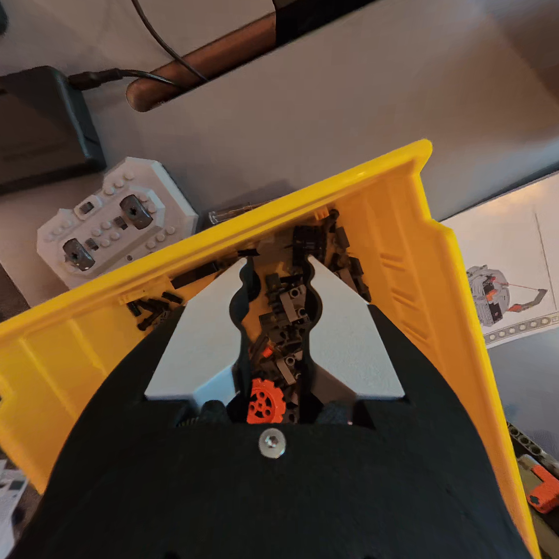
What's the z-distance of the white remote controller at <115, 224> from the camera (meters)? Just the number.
0.149
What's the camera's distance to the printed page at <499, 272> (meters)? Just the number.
0.193
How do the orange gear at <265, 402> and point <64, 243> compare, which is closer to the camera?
point <64, 243>
